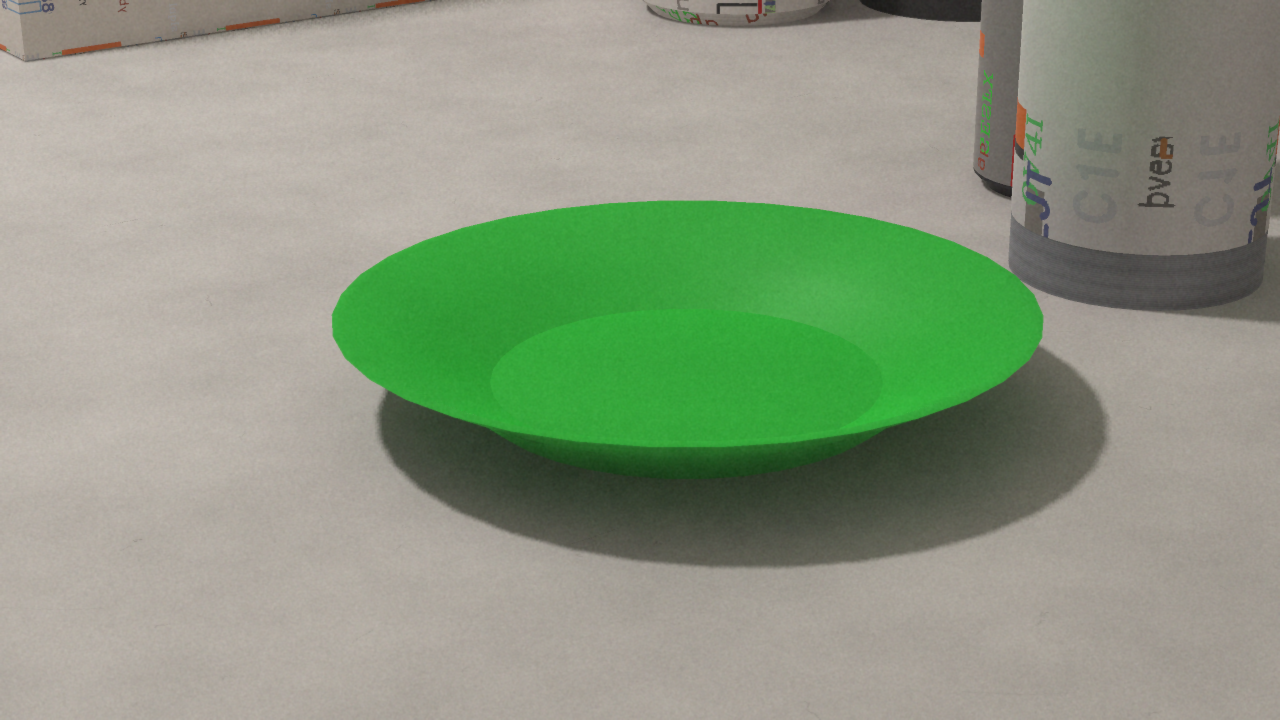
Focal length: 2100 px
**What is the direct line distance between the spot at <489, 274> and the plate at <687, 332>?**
2.1 inches.

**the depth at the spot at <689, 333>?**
20.2 inches.

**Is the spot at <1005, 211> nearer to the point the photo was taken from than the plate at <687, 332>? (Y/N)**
N.

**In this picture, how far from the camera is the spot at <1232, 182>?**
20.8 inches.

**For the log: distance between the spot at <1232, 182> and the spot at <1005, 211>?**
3.8 inches.

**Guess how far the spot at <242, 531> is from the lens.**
16.7 inches.

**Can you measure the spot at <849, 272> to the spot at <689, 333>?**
1.8 inches.

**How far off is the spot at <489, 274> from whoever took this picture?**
20.7 inches.

